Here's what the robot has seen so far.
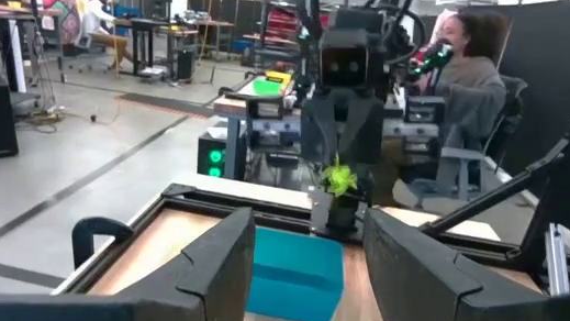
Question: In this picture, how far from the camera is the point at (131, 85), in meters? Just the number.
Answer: 5.50

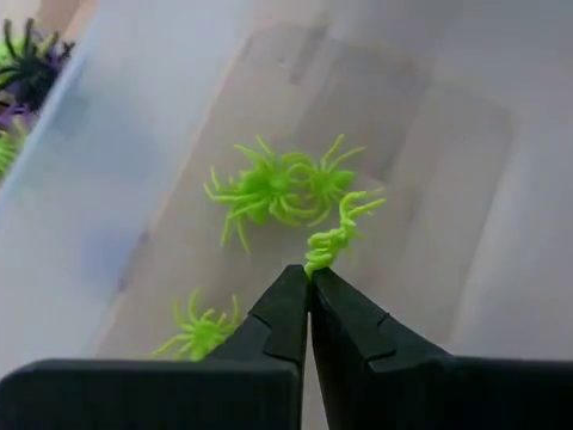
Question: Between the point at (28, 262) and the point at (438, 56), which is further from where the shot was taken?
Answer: point at (438, 56)

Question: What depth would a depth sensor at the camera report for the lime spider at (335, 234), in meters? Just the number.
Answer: 0.12

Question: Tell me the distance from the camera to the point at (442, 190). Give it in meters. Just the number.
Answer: 0.14

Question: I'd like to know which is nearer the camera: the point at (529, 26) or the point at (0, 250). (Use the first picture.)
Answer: point at (0, 250)

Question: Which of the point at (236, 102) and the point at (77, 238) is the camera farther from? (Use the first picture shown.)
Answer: point at (236, 102)

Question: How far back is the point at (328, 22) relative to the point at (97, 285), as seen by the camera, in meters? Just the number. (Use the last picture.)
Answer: 0.02

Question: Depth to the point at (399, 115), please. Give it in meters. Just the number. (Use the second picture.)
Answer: 0.15

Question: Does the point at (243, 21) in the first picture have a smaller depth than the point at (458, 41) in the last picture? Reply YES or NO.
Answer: NO.

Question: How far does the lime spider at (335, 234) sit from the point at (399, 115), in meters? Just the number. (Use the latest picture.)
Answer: 0.06

